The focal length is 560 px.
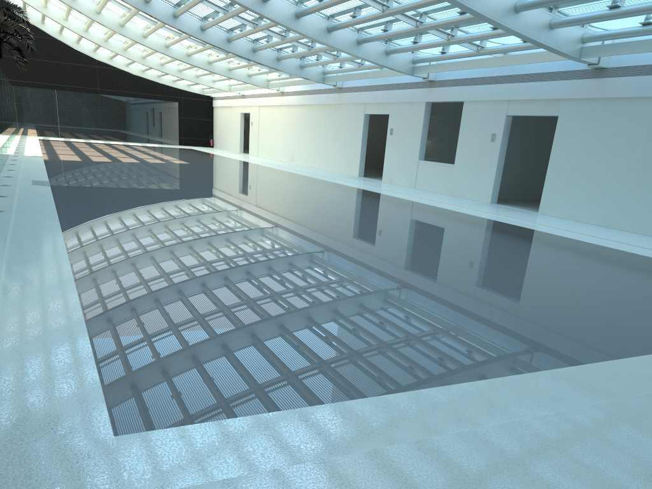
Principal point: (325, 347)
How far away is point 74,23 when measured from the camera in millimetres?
27292

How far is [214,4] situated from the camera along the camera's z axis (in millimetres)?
16350

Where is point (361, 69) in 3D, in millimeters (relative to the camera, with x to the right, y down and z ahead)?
(1224, -9484, 18889)

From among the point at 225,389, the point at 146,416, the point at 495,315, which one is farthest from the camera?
the point at 495,315

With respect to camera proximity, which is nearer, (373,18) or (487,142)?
(373,18)

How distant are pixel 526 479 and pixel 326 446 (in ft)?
3.10

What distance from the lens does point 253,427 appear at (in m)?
2.88

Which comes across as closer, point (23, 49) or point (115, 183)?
point (115, 183)

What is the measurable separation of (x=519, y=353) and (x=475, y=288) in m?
2.02

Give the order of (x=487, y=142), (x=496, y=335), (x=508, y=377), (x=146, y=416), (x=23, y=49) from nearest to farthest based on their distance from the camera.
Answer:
(x=146, y=416) < (x=508, y=377) < (x=496, y=335) < (x=487, y=142) < (x=23, y=49)

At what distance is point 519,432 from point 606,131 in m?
11.5

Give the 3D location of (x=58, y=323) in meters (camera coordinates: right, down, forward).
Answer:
(-1.97, -0.18, 4.09)

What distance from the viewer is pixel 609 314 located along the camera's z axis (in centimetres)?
556

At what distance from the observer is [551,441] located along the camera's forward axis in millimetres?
2914

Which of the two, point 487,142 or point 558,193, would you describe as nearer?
point 558,193

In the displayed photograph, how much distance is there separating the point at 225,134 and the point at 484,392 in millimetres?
36220

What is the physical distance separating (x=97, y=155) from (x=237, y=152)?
13301 mm

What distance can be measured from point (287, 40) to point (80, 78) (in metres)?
22.5

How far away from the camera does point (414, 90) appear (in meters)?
17.8

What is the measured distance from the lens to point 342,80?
20.2 m

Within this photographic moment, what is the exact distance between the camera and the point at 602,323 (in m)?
5.22

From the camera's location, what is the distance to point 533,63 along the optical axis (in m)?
13.5

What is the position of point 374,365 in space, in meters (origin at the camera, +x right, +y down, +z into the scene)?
(0.33, 0.12, 3.83)
